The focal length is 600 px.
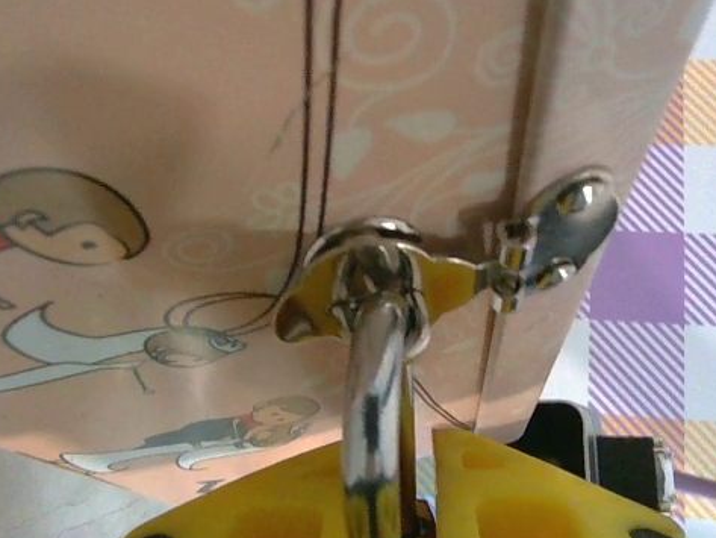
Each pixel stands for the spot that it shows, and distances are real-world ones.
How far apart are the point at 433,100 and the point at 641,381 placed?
0.577 meters

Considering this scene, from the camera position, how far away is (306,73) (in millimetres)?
53

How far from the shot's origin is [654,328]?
0.557 meters

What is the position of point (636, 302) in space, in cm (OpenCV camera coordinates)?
(27.0, 3.2, 56.2)

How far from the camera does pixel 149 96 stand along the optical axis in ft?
0.177

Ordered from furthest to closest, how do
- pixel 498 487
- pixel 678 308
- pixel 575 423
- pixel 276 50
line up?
pixel 678 308, pixel 575 423, pixel 498 487, pixel 276 50

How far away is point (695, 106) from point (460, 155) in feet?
2.034

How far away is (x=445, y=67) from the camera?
0.054m

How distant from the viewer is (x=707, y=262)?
55.4 cm

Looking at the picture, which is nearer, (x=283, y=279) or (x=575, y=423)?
(x=283, y=279)

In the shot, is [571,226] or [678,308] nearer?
[571,226]

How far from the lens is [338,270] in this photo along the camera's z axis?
2.84 inches

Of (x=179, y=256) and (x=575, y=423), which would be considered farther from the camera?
(x=575, y=423)

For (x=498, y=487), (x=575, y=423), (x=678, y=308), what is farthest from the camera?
(x=678, y=308)

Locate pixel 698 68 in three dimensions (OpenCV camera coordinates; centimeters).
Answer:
(34.4, -20.1, 57.0)

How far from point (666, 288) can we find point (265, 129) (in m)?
0.588

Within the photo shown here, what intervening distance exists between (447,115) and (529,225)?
0.064ft

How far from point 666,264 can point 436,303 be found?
56.1cm

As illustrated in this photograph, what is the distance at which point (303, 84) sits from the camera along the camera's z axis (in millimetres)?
54

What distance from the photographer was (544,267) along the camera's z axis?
7.6cm

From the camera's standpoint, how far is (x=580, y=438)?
7.16 inches

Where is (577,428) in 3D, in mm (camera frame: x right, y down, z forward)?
(68, 49, 183)

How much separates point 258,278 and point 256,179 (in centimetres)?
1.9
